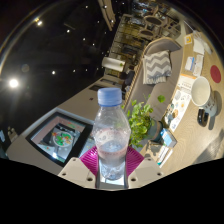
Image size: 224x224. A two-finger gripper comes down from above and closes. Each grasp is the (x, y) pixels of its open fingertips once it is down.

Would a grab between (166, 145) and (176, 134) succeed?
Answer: Yes

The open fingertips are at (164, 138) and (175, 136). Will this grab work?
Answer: No

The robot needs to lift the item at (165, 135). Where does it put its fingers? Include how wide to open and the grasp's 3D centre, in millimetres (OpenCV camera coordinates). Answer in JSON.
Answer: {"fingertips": [[166, 146], [176, 135]], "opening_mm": 84, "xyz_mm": [289, 146, 334]}

